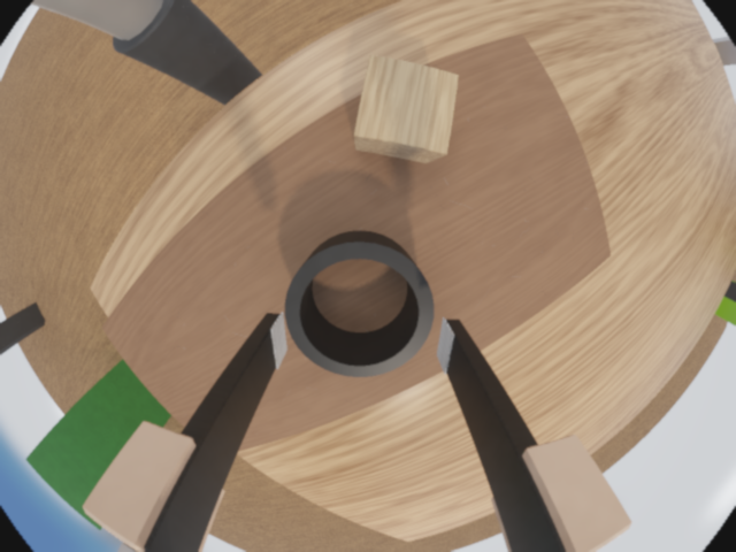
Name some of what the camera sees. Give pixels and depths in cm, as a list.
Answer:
- block (405, 109): 12.7 cm

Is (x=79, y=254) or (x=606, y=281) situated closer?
(x=606, y=281)

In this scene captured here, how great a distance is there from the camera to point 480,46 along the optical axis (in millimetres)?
151

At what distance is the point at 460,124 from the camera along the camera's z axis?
17.5 centimetres

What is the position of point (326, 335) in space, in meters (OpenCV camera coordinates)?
(-0.032, 0.045, 0.200)

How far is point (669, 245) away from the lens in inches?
8.12

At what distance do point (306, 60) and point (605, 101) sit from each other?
0.29 metres

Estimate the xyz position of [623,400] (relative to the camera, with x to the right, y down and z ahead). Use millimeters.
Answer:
(467, 228, 294)

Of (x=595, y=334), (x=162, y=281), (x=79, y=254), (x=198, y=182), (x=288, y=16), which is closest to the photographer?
(x=198, y=182)

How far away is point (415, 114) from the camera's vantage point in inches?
5.02

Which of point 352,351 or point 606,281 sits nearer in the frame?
point 352,351

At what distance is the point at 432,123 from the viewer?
0.13 m

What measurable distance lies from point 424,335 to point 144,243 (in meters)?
0.26

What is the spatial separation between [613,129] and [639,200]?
9.1cm

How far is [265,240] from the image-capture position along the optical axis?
0.654 ft

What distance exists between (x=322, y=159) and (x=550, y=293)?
0.24m

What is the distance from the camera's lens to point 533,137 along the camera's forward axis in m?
0.18

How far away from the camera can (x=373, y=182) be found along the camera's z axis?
18.8 cm
